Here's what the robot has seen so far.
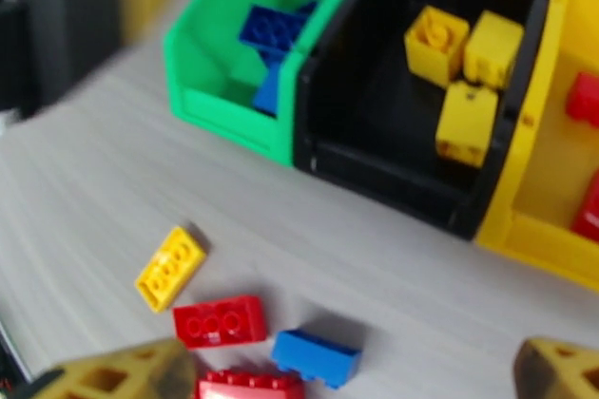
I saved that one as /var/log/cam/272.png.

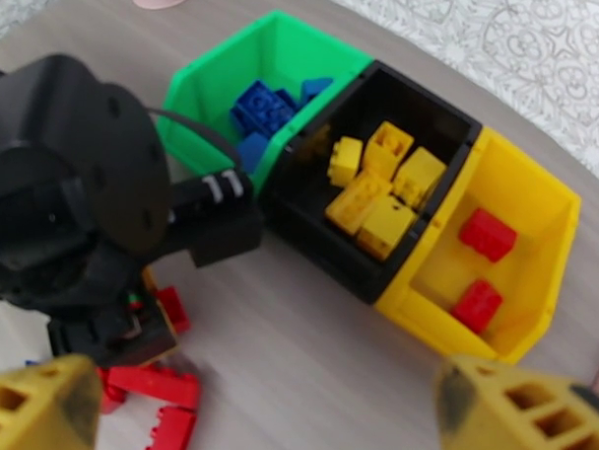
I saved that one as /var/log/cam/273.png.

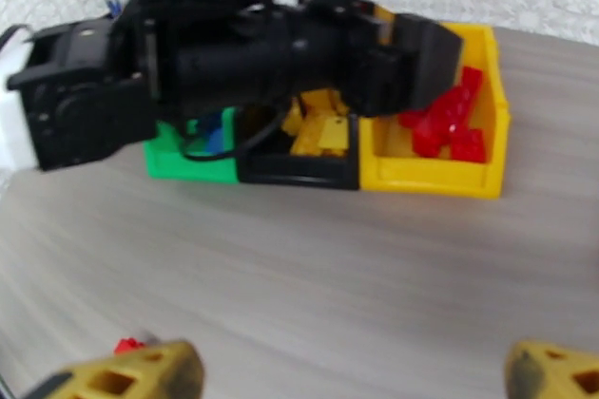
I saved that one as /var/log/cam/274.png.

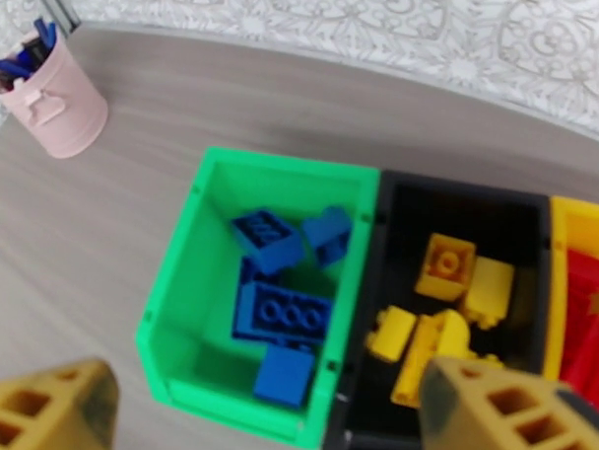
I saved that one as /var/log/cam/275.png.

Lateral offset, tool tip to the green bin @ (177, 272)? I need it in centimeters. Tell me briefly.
6.3 centimetres to the left, roughly.

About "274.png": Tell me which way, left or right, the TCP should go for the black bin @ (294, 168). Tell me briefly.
left

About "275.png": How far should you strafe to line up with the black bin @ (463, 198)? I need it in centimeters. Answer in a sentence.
I'd say 11.7 centimetres to the right.

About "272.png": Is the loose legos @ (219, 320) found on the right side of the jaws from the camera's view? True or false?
false

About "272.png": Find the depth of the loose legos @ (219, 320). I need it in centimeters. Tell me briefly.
Roughly 24.0 centimetres.

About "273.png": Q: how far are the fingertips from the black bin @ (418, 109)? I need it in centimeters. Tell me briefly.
Something like 31.9 centimetres.

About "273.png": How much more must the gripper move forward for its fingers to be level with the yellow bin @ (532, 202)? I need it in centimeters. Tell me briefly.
Estimated 22.4 centimetres.

